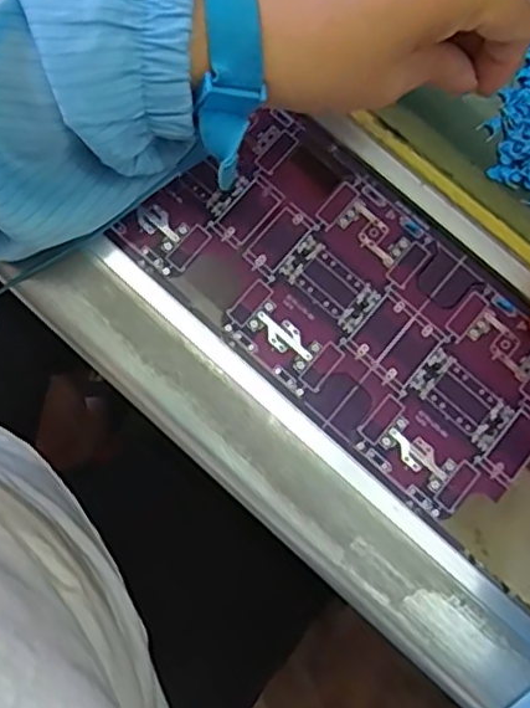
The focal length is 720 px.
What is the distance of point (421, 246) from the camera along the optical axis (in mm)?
364

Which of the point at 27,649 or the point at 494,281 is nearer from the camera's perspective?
the point at 27,649

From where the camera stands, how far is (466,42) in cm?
30.6

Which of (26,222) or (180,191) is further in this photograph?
(180,191)

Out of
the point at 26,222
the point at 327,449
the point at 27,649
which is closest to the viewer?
the point at 26,222

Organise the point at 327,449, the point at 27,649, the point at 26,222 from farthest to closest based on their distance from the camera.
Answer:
the point at 327,449 → the point at 27,649 → the point at 26,222

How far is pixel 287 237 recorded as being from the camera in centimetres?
35.3

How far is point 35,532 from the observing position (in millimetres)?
387

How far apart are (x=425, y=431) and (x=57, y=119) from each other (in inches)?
8.72

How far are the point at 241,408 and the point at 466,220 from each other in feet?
0.48

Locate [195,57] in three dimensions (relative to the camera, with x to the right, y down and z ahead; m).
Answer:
(-0.024, -0.106, 0.244)

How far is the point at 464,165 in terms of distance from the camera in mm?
356

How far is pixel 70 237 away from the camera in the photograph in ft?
0.96

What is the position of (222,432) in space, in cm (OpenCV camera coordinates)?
(-2.0, 3.5, 33.1)

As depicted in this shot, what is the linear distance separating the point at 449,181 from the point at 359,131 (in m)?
0.05

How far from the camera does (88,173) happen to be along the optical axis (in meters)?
0.30

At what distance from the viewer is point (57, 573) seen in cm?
37.4

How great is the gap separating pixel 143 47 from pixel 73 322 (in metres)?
0.13

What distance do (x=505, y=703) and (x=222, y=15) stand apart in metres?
0.31

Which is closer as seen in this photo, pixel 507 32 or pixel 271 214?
pixel 507 32

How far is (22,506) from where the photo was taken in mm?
407

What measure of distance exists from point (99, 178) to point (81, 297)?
5.7 centimetres

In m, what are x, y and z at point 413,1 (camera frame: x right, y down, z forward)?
(0.053, -0.124, 0.245)
